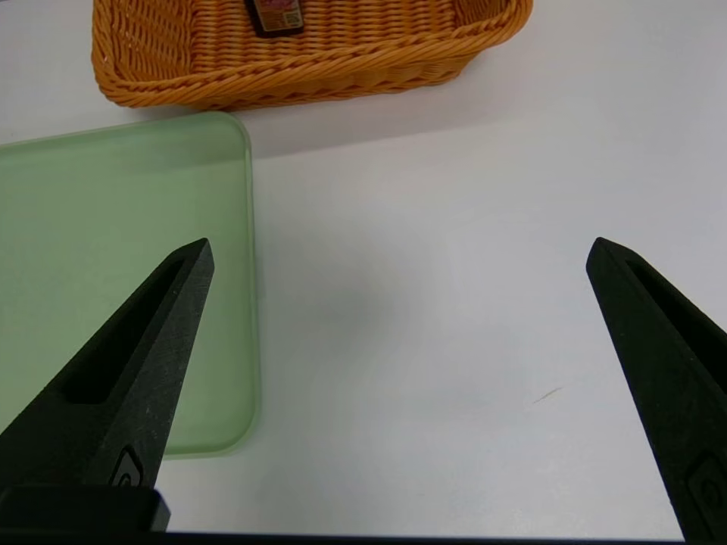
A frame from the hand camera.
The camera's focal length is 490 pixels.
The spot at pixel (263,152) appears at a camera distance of 0.402 meters.
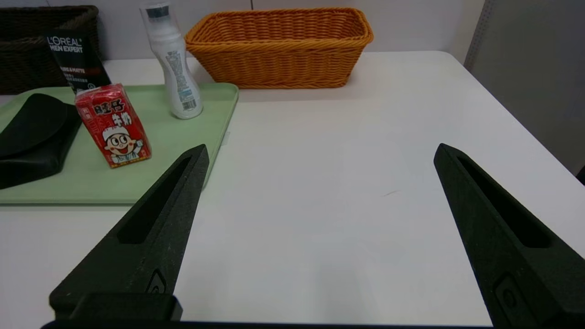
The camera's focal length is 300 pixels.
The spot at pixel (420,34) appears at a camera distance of 0.594 meters.
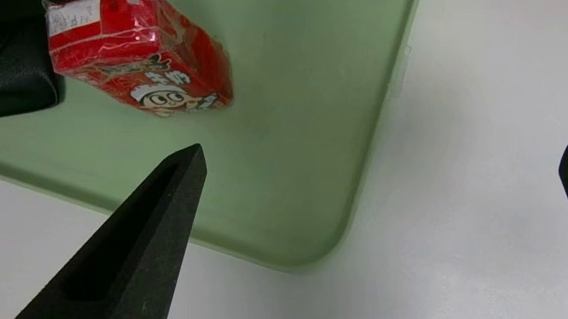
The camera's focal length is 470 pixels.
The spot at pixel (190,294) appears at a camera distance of 0.275 meters.
